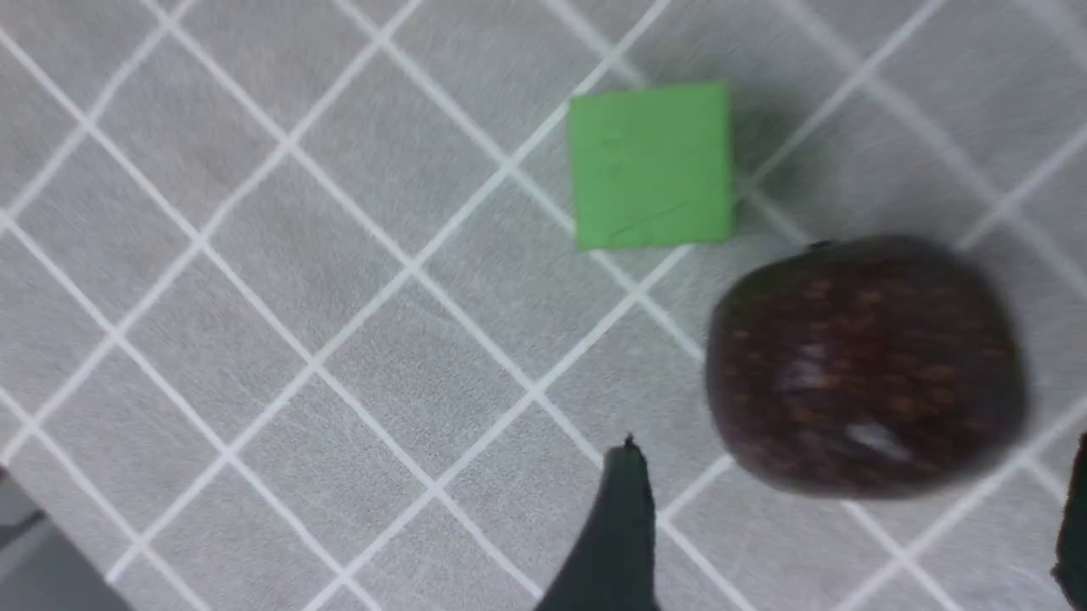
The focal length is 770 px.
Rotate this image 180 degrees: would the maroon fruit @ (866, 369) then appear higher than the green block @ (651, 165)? Yes
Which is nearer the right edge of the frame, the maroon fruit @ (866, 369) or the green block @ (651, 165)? The maroon fruit
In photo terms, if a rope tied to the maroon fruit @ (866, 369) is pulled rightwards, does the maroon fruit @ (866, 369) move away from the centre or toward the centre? Away from the centre
